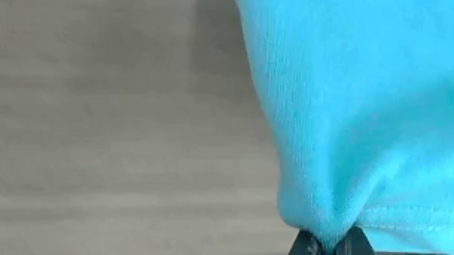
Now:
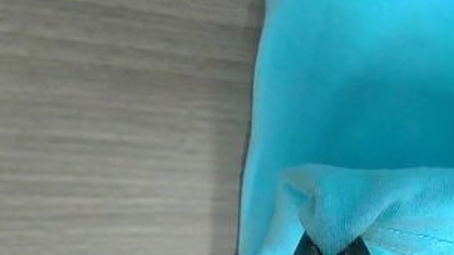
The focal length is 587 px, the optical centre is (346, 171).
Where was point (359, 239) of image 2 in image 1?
moved
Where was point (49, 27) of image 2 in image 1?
out of view
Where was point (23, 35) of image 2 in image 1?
out of view
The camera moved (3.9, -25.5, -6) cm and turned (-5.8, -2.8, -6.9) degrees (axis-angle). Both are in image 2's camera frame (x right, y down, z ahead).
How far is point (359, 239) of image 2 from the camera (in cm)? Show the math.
Match in image 1: it moved, so can't triangulate
Depth ≈ 14.3 cm
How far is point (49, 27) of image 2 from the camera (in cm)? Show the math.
Match in image 1: out of view, so can't triangulate
Depth ≈ 17.0 cm
